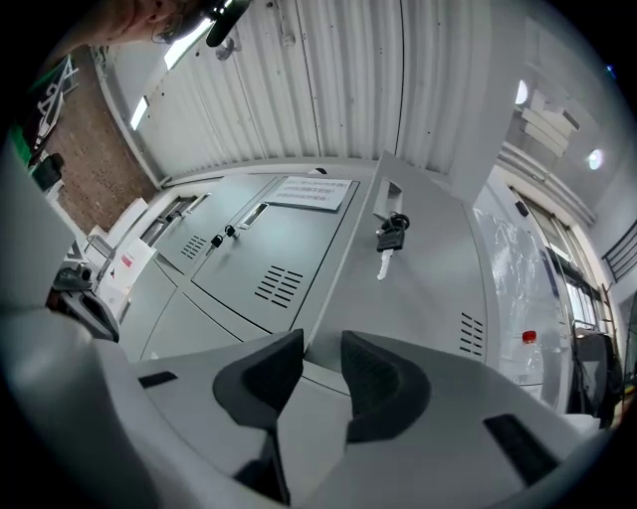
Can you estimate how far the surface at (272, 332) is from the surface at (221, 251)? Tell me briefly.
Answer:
Close to 227 mm.
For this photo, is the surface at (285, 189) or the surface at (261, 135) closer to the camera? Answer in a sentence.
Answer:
It's the surface at (285, 189).
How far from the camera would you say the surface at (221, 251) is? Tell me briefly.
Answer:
About 305 mm from the camera.
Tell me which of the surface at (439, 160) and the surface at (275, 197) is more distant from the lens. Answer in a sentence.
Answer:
The surface at (439, 160) is further away.
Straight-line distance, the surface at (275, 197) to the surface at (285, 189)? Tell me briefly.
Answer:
Somewhere around 44 mm.
